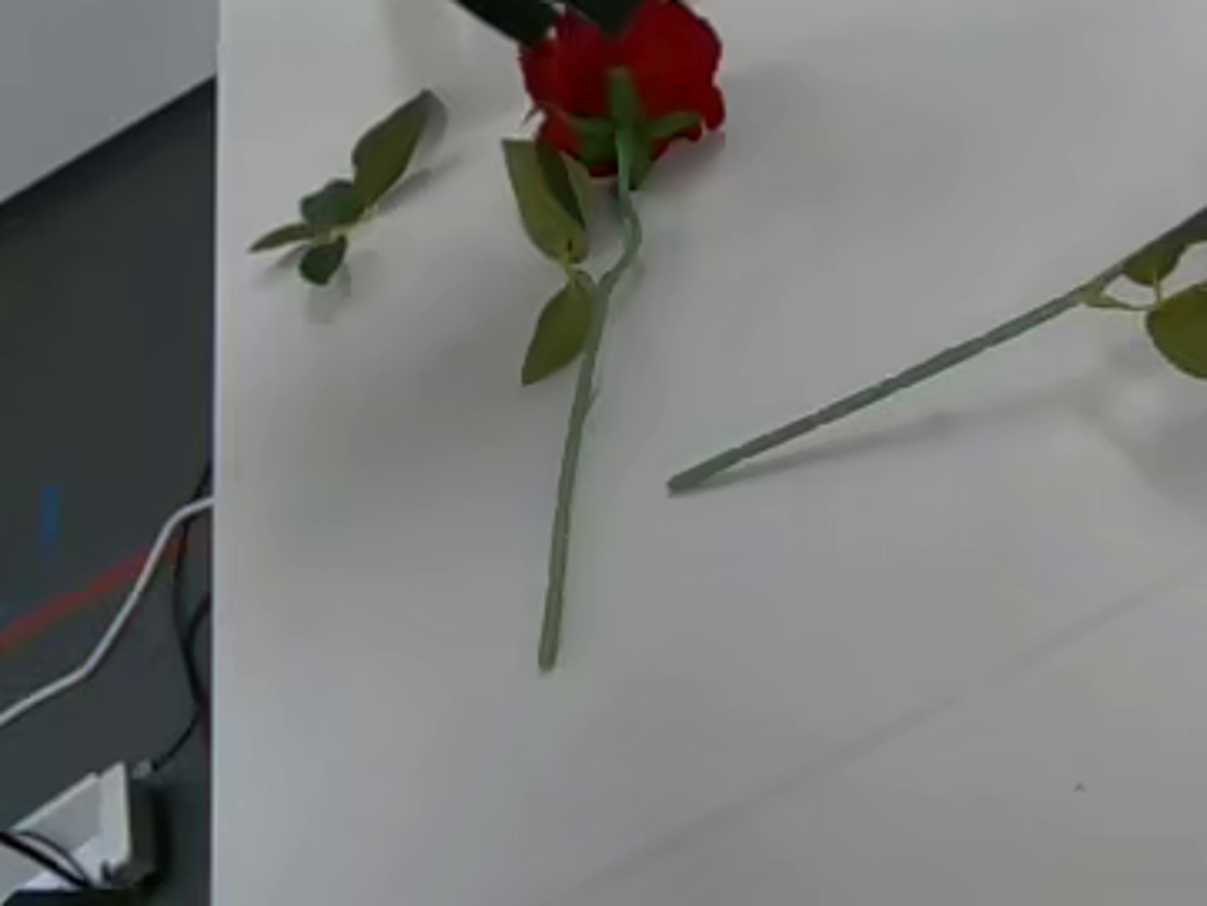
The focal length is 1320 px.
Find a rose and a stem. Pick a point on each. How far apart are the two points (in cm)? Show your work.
Rose: pixel (673, 65), depth ≈ 57.5 cm
Stem: pixel (606, 289), depth ≈ 57.8 cm
Offset in the image plane ≈ 10.2 cm
Depth offset = 57.8 − 57.5 = 0.3 cm
Straight-line distance = √(offset in the image plane² + depth offset²) = √(10.2² + 0.3²) = 10.2 cm
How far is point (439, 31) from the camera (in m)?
0.808
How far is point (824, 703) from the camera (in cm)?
40.9
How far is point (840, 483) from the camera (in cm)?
46.2
